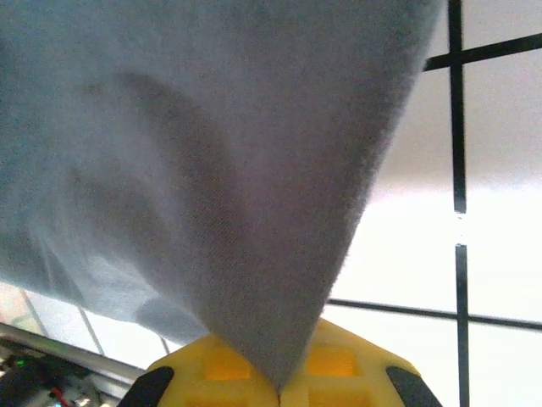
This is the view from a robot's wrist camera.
Q: Please tell me the depth of the cloth at (212, 170) as seen from the camera.
[A] 11.4cm
[B] 18.0cm
A: A
Q: How far does the camera sit from the spot at pixel (525, 365)?
[A] 24.2cm
[B] 7.2cm
[C] 13.2cm
A: C
Q: nearer the camera? the spot at pixel (384, 102) or the spot at pixel (13, 88)
[A] the spot at pixel (384, 102)
[B] the spot at pixel (13, 88)
A: A
Q: Camera-to-spot at pixel (286, 17) range?
[A] 5.3cm
[B] 2.7cm
[C] 10.8cm
[D] 1.3cm
A: C
Q: Along the viewing direction, how far away is the spot at pixel (433, 169)?
[A] 6.2cm
[B] 22.6cm
[C] 11.8cm
A: C
Q: depth of the spot at pixel (434, 324)
[A] 73.5cm
[B] 14.3cm
[C] 24.7cm
[D] 42.6cm
A: B
Q: Can you tell how far the spot at pixel (359, 261) is from the camera?
[A] 7.0cm
[B] 14.8cm
[C] 31.0cm
[D] 65.2cm
A: B
